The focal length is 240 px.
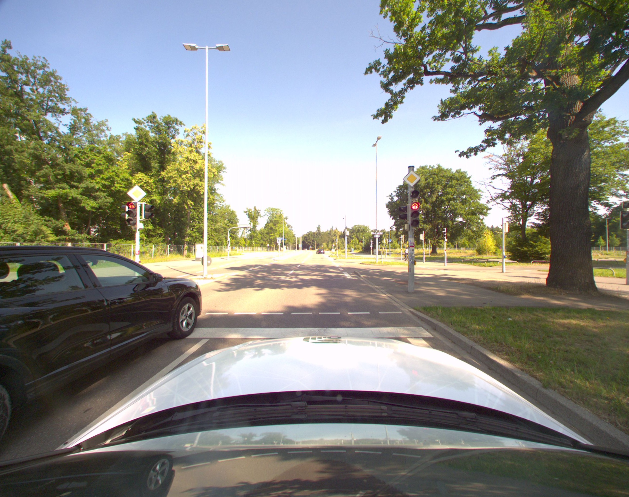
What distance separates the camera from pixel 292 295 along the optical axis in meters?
7.69

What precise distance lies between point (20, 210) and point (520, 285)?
3802 centimetres

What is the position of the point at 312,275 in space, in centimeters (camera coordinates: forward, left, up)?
(1352, 39, -158)

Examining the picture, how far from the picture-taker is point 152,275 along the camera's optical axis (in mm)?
3481

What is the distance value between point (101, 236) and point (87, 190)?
11406 mm

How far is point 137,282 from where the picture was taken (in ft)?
10.3

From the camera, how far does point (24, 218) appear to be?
19.0m

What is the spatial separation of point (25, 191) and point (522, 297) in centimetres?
4199

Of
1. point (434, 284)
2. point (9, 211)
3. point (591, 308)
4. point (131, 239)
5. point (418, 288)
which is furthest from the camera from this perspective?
point (131, 239)

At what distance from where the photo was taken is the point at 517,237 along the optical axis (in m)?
24.7

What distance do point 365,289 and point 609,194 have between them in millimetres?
29129

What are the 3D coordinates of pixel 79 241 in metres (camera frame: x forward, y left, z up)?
(22.88, 23.31, 0.58)

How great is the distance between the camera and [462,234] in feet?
150

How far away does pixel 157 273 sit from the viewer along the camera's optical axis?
11.4 feet

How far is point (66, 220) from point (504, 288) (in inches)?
1356

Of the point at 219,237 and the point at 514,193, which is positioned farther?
the point at 219,237

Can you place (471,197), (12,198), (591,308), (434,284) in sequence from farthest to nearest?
(471,197) → (12,198) → (434,284) → (591,308)

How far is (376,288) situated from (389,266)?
12.9 m

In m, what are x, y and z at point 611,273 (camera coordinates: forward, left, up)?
(12.85, -16.00, -1.40)

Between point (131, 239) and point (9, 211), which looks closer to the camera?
point (9, 211)

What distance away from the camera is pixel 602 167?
17.5 metres

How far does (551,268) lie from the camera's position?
7.50 m

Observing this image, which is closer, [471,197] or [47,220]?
[47,220]
